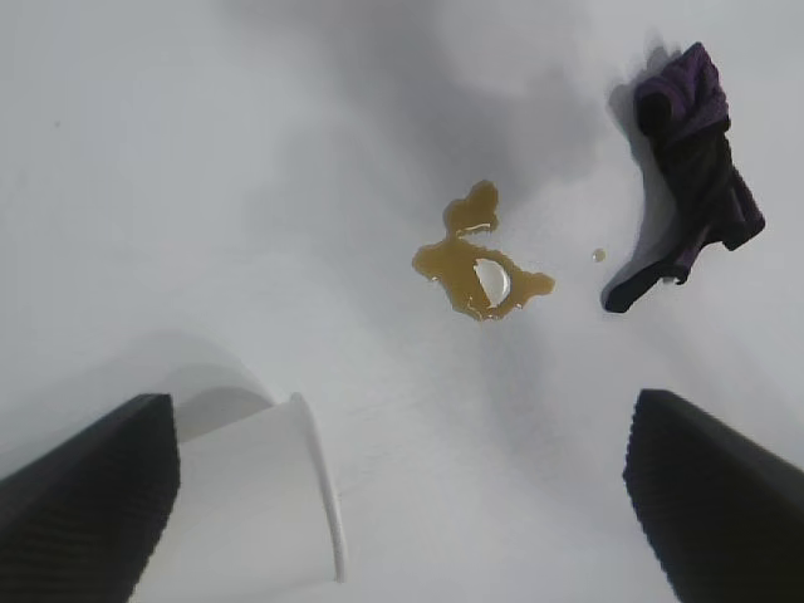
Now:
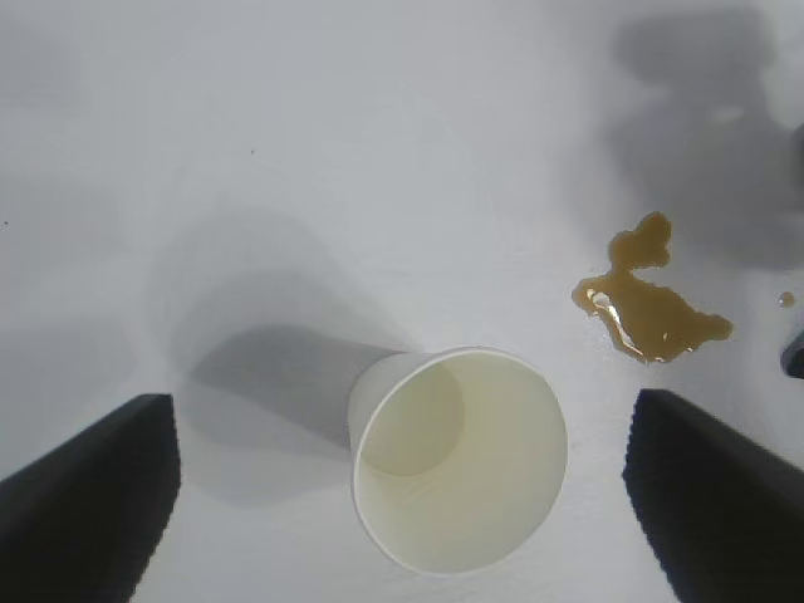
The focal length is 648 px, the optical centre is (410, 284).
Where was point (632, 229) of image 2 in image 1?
[463, 197]
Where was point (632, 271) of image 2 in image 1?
[465, 237]
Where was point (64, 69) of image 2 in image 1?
out of view
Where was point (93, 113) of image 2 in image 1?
out of view
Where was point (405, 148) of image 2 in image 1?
[235, 123]
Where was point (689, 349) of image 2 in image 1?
[518, 305]
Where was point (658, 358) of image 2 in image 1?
[491, 316]
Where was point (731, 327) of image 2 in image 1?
[553, 282]
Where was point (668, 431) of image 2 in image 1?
on the gripper
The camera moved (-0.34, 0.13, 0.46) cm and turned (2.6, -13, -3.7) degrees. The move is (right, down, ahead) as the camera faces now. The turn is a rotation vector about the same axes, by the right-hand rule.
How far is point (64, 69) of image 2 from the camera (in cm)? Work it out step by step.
Match in image 1: out of view, so can't triangulate
Depth by eye ≈ 24.9 cm
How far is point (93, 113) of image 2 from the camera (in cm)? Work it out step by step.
Match in image 1: out of view, so can't triangulate
Depth by eye ≈ 25.2 cm
